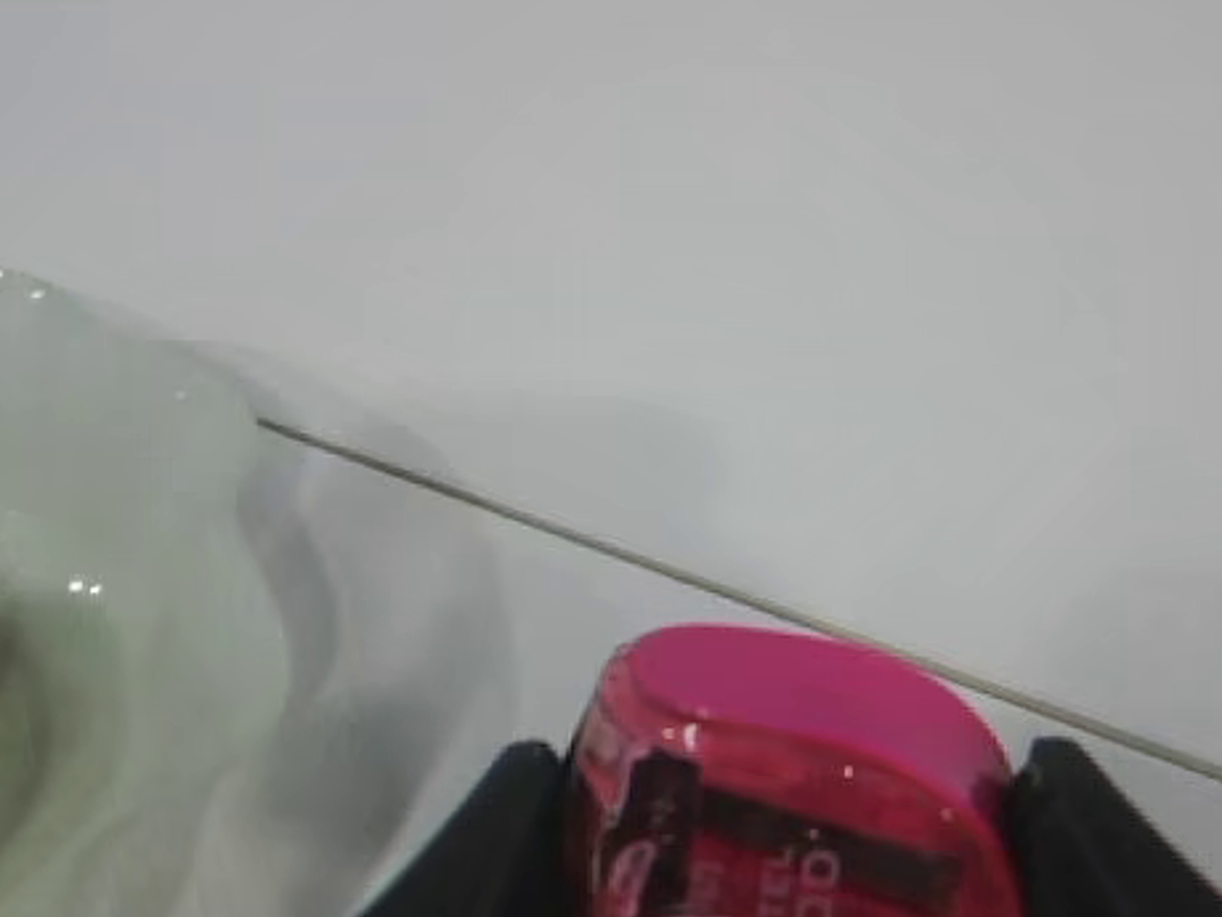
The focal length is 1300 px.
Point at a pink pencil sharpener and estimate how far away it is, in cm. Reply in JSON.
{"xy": [798, 897], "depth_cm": 10.6}
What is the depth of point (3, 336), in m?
0.32
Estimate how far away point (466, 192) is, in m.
0.42
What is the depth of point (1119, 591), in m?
0.36
